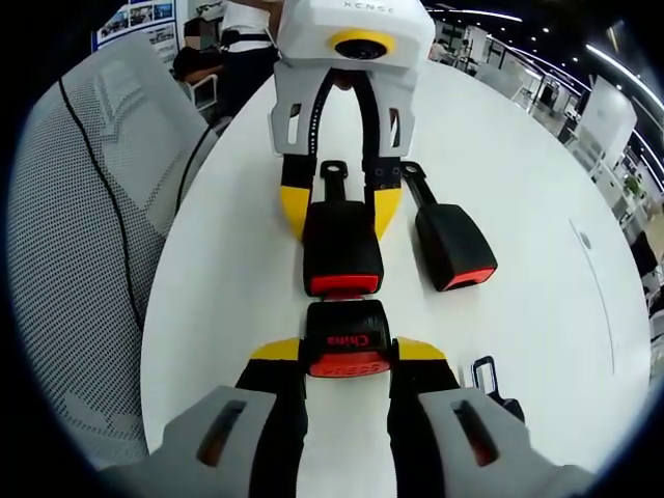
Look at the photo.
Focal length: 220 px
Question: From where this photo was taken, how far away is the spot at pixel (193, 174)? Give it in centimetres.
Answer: 23.7 cm

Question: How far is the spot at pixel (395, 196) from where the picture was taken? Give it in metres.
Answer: 0.155 m

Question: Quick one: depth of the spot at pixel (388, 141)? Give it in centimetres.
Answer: 13.4 cm

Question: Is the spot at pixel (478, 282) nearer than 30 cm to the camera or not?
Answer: yep

